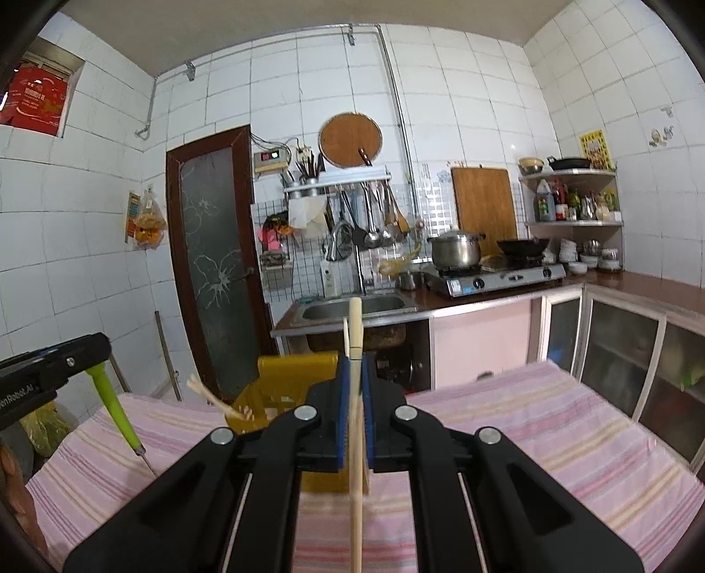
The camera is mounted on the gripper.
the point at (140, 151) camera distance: 1.3 metres.
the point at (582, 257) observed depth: 1.4 metres.
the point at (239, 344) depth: 1.6 metres.
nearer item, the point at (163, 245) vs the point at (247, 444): The point at (247, 444).
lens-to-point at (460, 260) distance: 1.2 metres.
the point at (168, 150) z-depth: 1.4 metres.
